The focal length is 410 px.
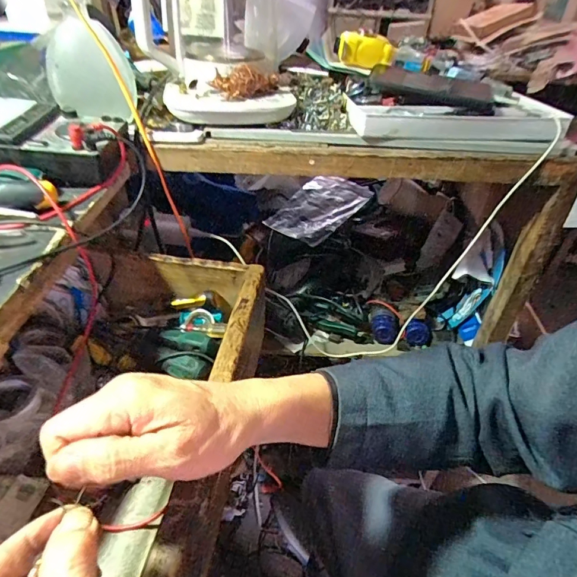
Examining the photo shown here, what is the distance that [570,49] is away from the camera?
2003 mm

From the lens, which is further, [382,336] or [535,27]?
[535,27]

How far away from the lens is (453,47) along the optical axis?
2.118m

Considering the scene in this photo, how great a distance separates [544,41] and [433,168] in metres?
2.107

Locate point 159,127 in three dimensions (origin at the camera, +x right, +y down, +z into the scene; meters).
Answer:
(-0.159, -0.198, 0.506)

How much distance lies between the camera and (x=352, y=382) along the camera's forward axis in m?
0.320

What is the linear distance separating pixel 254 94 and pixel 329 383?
0.386m

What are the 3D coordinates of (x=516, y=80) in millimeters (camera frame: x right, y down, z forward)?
(1057, -966, 1908)

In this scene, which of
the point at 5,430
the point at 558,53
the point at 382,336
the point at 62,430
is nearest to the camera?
the point at 62,430

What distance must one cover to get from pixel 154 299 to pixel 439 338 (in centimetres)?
52.6

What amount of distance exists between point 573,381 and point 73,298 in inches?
19.19

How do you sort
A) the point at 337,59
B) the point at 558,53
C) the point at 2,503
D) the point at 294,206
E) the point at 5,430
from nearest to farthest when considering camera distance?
the point at 2,503 → the point at 5,430 → the point at 337,59 → the point at 294,206 → the point at 558,53

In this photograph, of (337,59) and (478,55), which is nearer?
(337,59)

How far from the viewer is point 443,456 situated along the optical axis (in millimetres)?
336

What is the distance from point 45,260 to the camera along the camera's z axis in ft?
1.117

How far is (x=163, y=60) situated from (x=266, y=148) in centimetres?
17.3

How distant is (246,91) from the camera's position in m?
0.509

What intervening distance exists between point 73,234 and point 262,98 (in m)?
0.292

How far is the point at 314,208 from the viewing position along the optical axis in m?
0.884

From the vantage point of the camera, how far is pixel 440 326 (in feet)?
2.565

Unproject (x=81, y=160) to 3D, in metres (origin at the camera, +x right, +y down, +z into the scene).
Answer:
(-0.205, -0.127, 0.406)

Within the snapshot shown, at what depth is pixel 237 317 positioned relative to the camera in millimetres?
402

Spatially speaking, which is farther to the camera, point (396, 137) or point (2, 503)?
point (396, 137)
